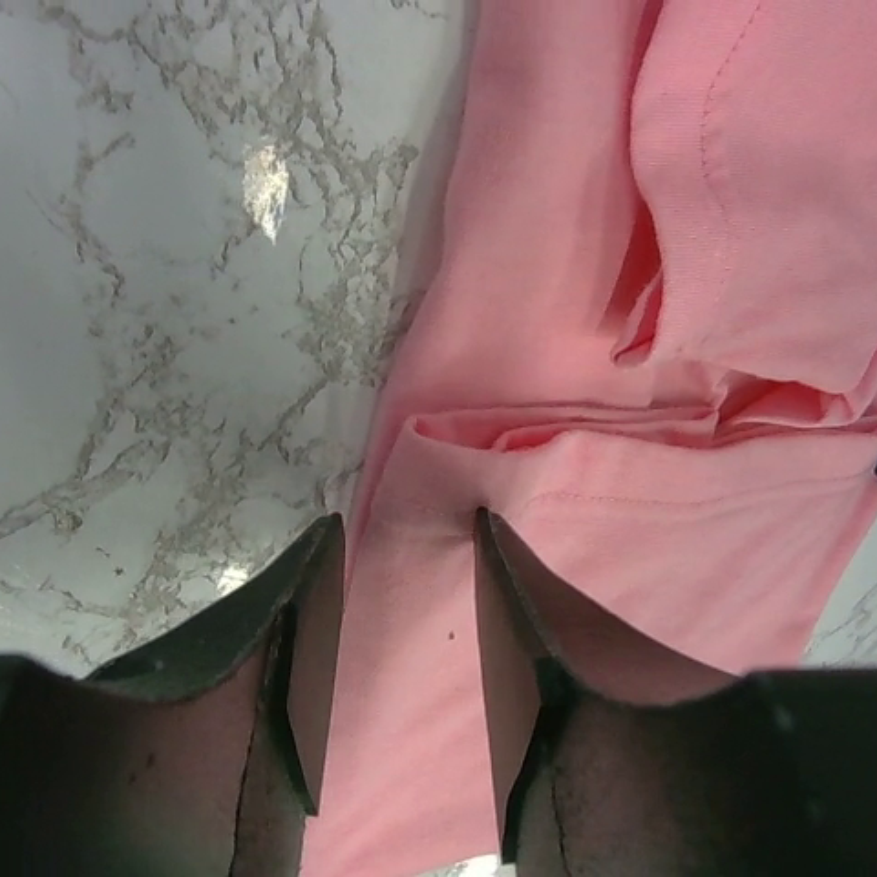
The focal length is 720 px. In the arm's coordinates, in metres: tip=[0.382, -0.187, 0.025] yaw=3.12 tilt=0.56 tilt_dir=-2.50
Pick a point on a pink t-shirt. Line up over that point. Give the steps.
Pink t-shirt: at (709, 291)
Going straight down, the gripper lands at: (393, 514)
Offset right in the image ≈ 0.066 m
Offset up in the image ≈ 0.043 m
Image right, in the arm's axes = (cos(yaw), sin(yaw)) = (cos(3.12), sin(3.12)) = (-1.000, 0.022)
Image up, in the arm's axes = (-sin(yaw), cos(yaw)) = (-0.022, -1.000)
Move = offset right × image right + offset up × image up = 0.066 × (-1.000, 0.022) + 0.043 × (-0.022, -1.000) = (-0.067, -0.042) m
Target = tip + move = (0.382, -0.187) + (-0.067, -0.042) = (0.315, -0.229) m
Distance to move = √((-0.067)² + (-0.042)²) = 0.079 m
Lined up before moving (within 0.02 m)? 0.079 ≥ 0.02, so no
